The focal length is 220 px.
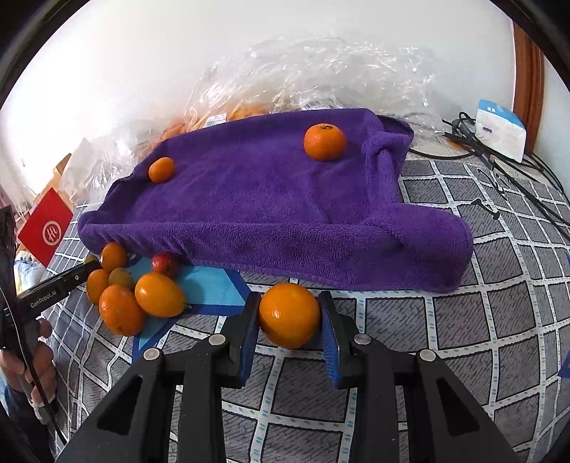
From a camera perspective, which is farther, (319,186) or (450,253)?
(319,186)

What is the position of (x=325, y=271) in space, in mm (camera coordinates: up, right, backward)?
(-16, 21, -124)

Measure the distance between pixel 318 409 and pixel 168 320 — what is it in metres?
0.117

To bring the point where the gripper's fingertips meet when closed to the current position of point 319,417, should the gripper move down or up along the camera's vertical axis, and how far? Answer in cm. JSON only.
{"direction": "down", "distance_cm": 5.0}

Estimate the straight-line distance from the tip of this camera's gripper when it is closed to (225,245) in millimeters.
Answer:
54

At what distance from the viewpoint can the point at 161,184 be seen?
26.1 cm

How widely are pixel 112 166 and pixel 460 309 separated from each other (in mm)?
541

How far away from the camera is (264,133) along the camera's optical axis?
0.268 metres

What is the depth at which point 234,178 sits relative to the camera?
0.223 meters

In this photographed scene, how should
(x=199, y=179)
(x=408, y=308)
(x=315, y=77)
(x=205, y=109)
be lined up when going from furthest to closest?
1. (x=205, y=109)
2. (x=315, y=77)
3. (x=199, y=179)
4. (x=408, y=308)

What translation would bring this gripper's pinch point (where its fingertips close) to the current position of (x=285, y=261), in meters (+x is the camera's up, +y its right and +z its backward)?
(0.025, -0.003, -0.001)

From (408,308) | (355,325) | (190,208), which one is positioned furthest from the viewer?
(190,208)

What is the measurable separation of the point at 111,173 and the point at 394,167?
0.468 m

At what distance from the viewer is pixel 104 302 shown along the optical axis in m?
0.109

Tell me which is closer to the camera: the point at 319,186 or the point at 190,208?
the point at 319,186

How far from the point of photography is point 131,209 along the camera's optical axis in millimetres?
240

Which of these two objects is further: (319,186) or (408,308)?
(319,186)

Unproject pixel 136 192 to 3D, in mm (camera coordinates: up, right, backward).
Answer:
(73, -221, -256)

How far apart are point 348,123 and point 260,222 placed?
167mm

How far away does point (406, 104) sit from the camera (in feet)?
0.839

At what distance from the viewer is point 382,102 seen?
0.271 meters

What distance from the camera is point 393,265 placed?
11.1 centimetres

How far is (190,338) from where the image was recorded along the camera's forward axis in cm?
12.4

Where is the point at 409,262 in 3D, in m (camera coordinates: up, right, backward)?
(-0.011, 0.065, -0.107)

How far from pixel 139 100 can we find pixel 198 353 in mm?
642

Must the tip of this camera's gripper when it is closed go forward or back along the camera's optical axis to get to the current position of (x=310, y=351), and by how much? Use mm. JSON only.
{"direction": "back", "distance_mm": 22}

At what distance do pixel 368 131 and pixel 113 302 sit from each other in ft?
0.894
